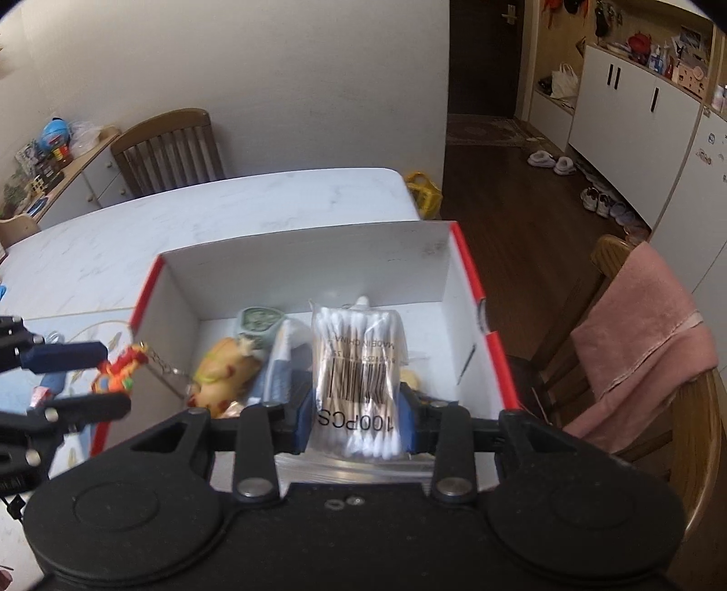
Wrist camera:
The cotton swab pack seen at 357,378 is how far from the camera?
About 0.140 meters
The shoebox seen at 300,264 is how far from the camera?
About 0.312 meters
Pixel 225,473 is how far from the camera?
About 0.252 meters
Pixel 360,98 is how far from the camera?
About 1.054 meters
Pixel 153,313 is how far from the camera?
About 0.269 meters
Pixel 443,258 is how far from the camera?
About 0.309 meters
